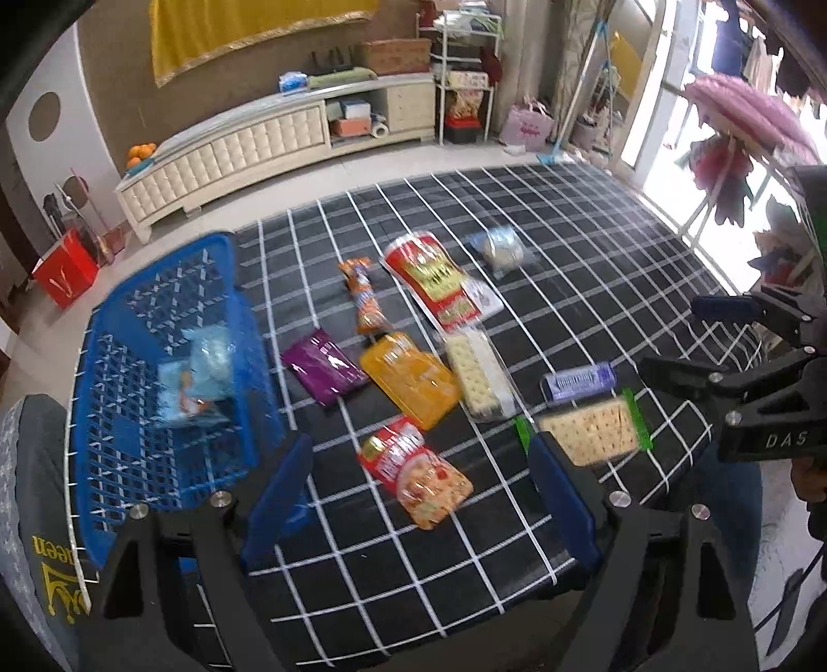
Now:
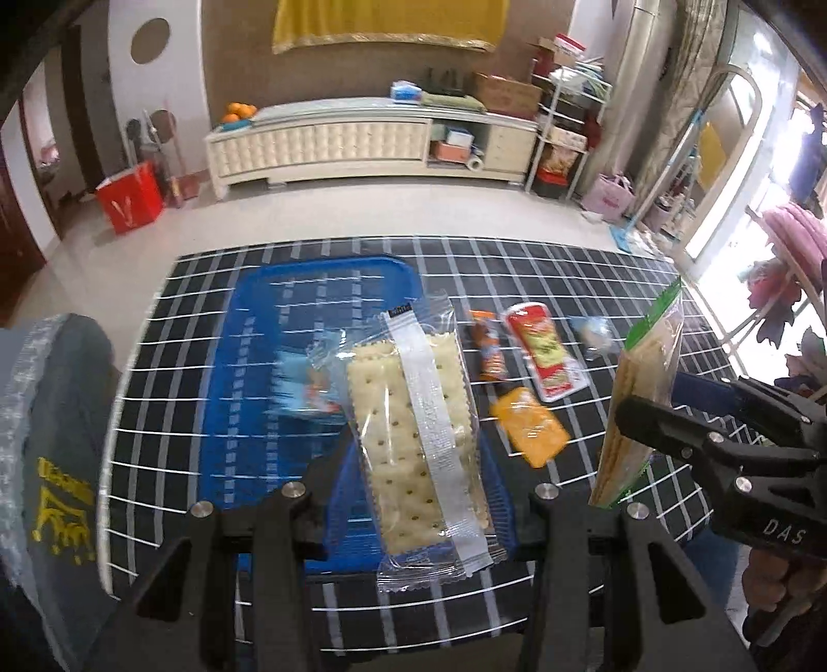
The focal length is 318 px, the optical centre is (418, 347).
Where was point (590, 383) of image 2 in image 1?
[506, 303]
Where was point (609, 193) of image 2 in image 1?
[525, 122]
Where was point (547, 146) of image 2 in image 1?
[448, 93]
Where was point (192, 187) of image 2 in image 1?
[118, 240]
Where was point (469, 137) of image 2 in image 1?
[366, 106]
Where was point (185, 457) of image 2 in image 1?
[116, 492]
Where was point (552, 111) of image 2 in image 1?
[445, 58]
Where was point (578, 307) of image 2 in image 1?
[480, 226]
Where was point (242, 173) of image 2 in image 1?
[157, 211]
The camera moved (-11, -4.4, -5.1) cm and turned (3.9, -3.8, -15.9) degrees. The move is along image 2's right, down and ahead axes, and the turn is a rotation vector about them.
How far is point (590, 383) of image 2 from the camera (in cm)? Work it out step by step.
In image 1: (506, 303)
Lens distortion: too large to triangulate
Depth by eye ≈ 39.5 cm
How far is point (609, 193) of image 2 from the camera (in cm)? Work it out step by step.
In image 1: (525, 122)
Lens distortion: too large to triangulate
Depth by eye ≈ 145.5 cm
